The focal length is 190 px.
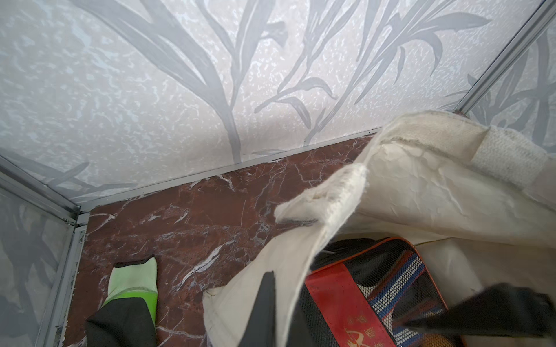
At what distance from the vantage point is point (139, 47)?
0.938 ft

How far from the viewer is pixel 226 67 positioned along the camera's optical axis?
349 millimetres

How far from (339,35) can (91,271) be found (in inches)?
24.52

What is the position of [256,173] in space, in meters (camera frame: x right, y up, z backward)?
(-0.052, -0.003, -0.491)

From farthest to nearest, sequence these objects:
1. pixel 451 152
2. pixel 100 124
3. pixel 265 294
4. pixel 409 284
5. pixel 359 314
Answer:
pixel 100 124 → pixel 409 284 → pixel 359 314 → pixel 451 152 → pixel 265 294

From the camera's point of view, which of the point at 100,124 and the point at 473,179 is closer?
the point at 473,179

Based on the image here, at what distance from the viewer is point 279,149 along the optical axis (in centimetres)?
55.1

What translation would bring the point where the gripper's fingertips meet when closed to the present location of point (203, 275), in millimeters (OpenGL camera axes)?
(-135, -127, -262)

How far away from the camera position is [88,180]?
0.412 metres

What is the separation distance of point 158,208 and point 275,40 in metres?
0.400

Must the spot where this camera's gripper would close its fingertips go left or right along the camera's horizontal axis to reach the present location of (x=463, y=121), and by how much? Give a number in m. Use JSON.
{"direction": "right", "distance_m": 0.135}

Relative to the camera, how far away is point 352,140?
0.571 m

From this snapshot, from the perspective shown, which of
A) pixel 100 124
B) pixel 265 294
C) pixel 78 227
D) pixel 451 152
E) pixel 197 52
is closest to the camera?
pixel 265 294

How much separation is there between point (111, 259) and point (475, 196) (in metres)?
0.542

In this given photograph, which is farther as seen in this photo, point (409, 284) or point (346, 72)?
point (346, 72)

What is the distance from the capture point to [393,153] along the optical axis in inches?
6.65

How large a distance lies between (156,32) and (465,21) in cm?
65.7

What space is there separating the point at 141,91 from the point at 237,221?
28.4cm

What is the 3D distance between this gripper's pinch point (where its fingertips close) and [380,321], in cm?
21.1

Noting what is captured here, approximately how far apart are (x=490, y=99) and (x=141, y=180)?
106.3cm

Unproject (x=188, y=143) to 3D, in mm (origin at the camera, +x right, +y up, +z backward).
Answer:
(-198, 61, -436)

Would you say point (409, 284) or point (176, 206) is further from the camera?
point (176, 206)

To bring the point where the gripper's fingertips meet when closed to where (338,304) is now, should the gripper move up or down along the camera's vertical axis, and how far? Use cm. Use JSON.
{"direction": "down", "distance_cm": 9.7}

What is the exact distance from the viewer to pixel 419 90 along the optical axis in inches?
22.79

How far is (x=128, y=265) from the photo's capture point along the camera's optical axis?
13.91 inches

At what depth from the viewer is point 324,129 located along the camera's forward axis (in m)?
0.557

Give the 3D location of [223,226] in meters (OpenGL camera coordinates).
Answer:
(-0.112, -0.106, -0.410)
